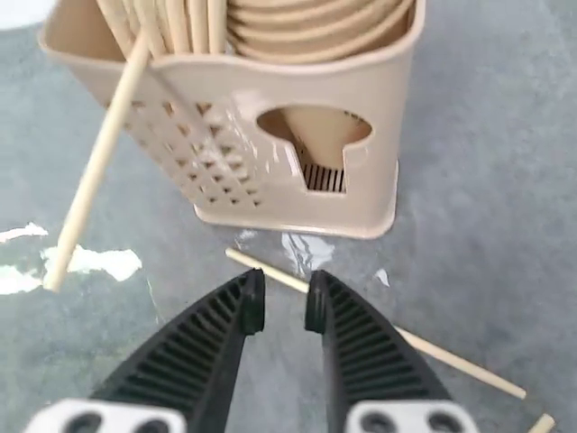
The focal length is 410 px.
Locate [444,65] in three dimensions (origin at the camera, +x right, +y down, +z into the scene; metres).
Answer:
(0.118, -0.122, 0.329)

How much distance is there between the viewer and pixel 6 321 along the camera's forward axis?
293 millimetres

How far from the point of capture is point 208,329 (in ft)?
0.332

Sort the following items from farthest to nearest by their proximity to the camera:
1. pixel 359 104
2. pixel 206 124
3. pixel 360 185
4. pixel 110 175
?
pixel 110 175
pixel 360 185
pixel 206 124
pixel 359 104

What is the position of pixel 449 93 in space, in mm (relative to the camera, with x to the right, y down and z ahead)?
(117, -96, 316)

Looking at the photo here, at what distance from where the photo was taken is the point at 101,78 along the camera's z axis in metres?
0.164

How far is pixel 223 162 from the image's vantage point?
213 millimetres

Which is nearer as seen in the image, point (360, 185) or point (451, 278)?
point (360, 185)

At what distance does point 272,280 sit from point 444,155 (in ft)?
0.497

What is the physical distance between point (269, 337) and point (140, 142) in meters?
0.139

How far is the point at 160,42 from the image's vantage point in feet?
0.484

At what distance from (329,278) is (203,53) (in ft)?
0.293

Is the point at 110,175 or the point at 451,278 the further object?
the point at 110,175

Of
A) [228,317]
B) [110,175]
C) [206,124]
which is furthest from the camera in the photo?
[110,175]

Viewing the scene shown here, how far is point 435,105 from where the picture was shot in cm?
31.4

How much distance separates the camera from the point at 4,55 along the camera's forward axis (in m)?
0.435

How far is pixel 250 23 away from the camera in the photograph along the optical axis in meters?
0.131

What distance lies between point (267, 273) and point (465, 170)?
0.510 ft

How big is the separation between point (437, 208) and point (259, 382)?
0.161 meters

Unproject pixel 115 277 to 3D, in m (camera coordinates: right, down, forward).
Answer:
(-0.131, 0.043, 0.294)

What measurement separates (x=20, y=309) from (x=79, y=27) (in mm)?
218

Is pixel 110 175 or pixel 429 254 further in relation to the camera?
pixel 110 175

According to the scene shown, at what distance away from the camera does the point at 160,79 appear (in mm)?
158
